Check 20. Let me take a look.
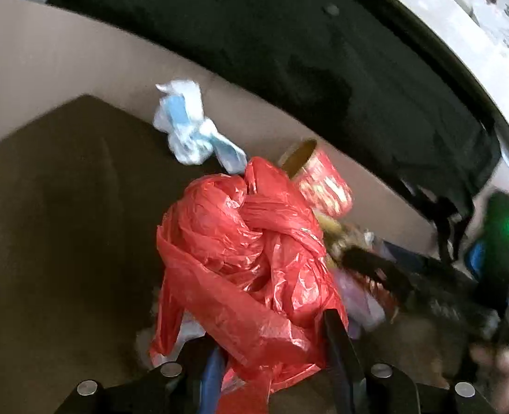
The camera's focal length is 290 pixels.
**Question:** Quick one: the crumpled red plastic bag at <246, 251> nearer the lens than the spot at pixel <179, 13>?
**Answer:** yes

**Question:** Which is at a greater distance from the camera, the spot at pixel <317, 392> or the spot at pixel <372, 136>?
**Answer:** The spot at pixel <372, 136> sits farther back.

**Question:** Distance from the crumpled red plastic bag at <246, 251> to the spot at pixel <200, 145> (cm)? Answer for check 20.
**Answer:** About 22.5 cm.

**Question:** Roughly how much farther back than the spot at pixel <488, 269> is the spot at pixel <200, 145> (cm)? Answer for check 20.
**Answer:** Around 15.7 cm deeper.

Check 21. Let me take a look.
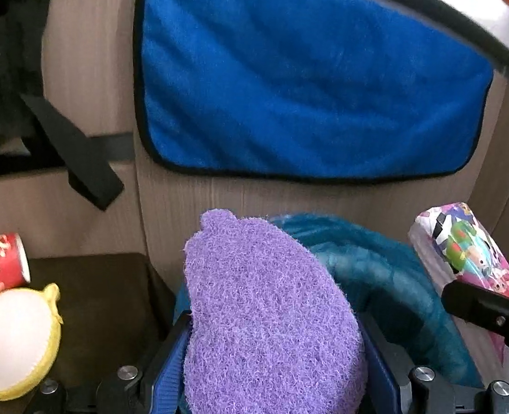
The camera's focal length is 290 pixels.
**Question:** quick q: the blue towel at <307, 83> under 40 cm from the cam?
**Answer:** yes

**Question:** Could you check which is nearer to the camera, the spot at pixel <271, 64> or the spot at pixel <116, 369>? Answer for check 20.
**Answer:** The spot at pixel <116, 369> is nearer the lens.

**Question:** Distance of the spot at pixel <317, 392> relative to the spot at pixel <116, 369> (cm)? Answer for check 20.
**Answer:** Somewhere around 14.5 cm.

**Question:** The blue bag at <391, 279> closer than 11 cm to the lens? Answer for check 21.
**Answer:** no

